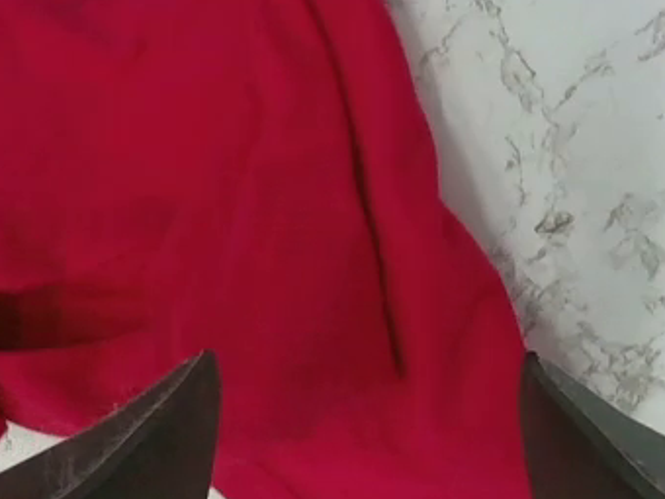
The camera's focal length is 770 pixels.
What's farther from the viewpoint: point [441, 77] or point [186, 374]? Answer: Point [441, 77]
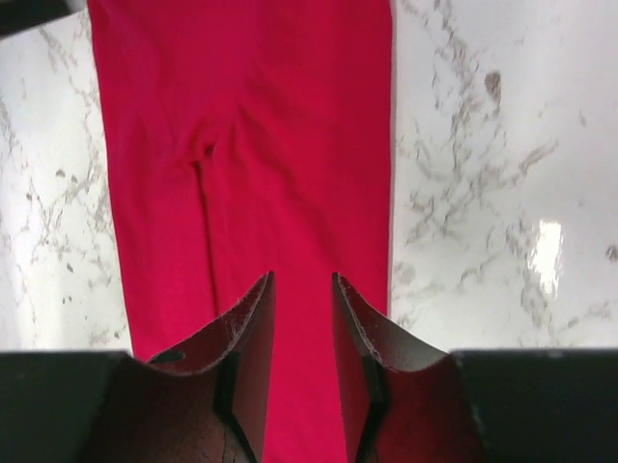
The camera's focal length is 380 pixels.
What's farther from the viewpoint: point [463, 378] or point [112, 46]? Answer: Point [112, 46]
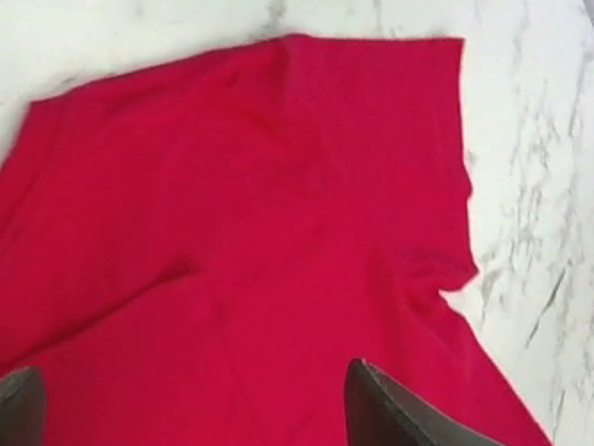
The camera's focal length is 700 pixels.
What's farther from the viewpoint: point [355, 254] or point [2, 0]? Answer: Point [355, 254]
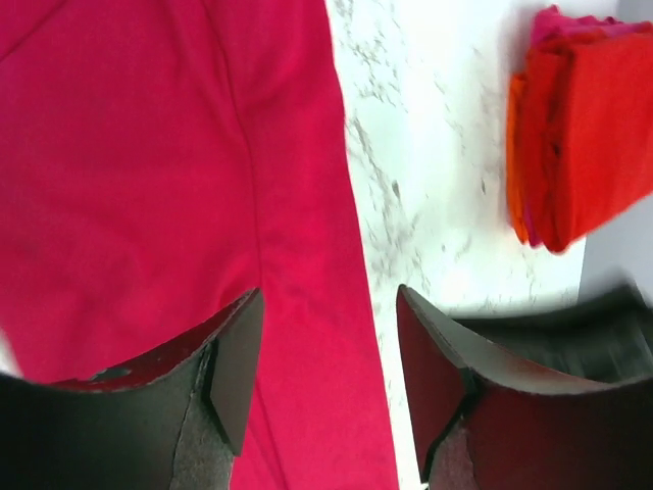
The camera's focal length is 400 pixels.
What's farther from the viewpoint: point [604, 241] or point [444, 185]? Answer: Point [604, 241]
